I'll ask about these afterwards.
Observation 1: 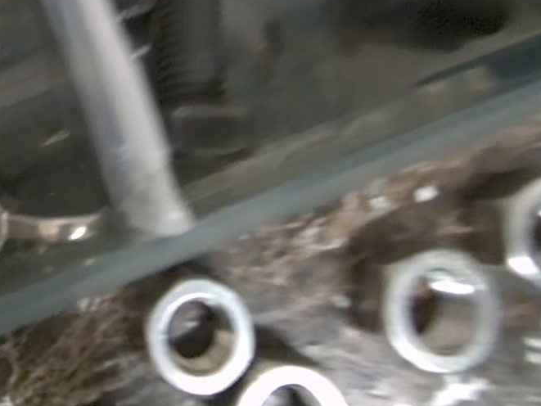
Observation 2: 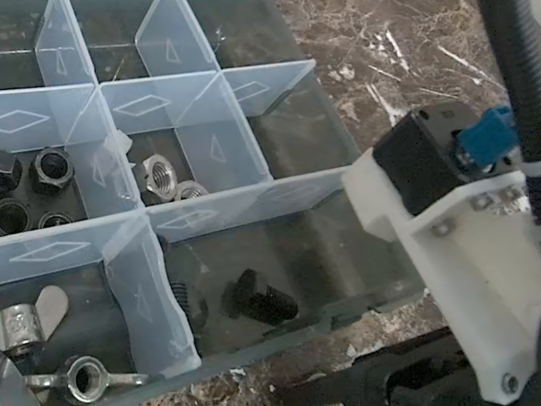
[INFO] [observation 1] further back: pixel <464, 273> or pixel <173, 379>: pixel <464, 273>
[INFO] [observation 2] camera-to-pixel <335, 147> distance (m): 0.34
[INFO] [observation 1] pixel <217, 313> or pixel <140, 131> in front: pixel <140, 131>
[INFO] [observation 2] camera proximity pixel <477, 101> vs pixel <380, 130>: pixel <380, 130>
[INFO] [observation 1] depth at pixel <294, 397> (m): 0.13
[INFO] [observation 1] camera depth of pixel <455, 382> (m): 0.15
